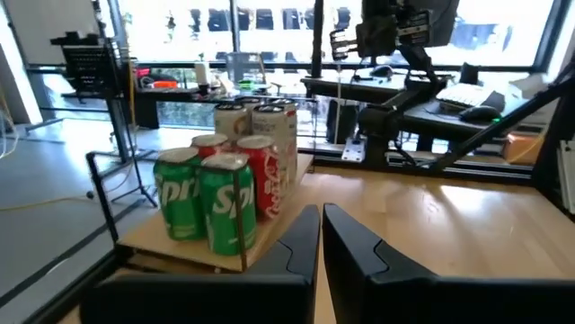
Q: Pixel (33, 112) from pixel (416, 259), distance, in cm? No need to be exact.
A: 507cm
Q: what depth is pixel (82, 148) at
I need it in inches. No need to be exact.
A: 132in
